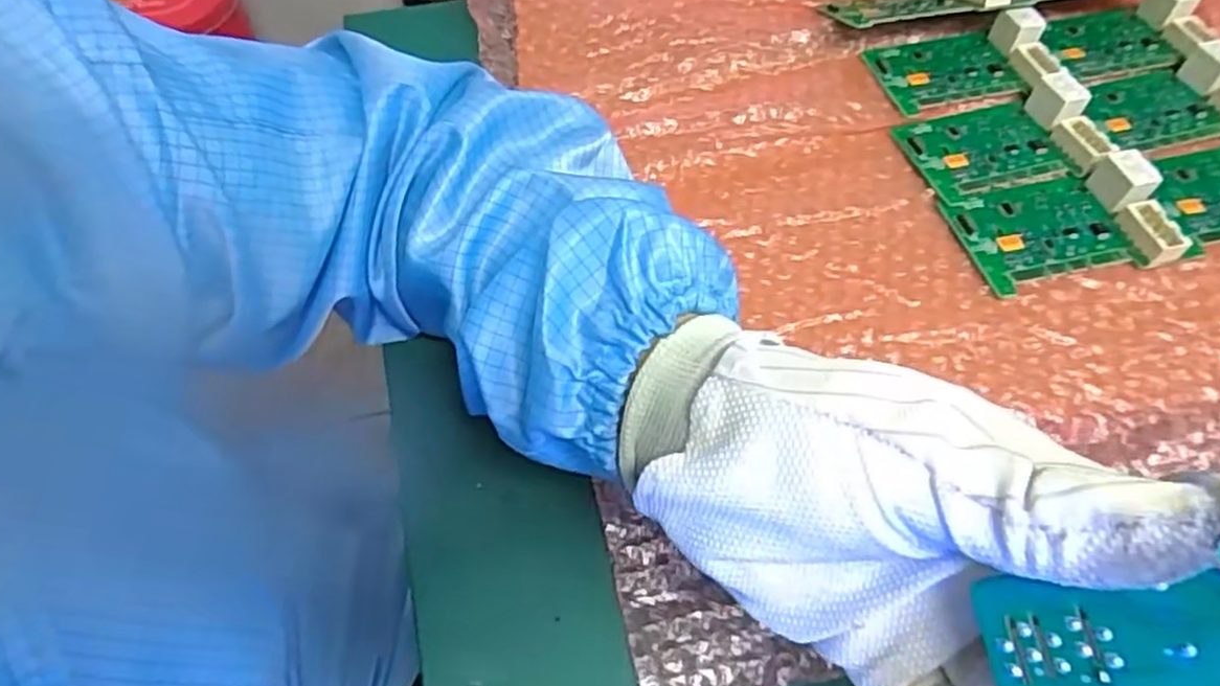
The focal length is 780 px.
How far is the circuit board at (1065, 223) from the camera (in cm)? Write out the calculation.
Edges: (951, 231), (1161, 176)
Actual size ≈ 10.5 cm
Apparent size = √((1161 - 951)² + (231 - 176)²) = 217 px
Depth = focal length × actual size / apparent size = 780 × 10.5 / 217 = 37.7 cm
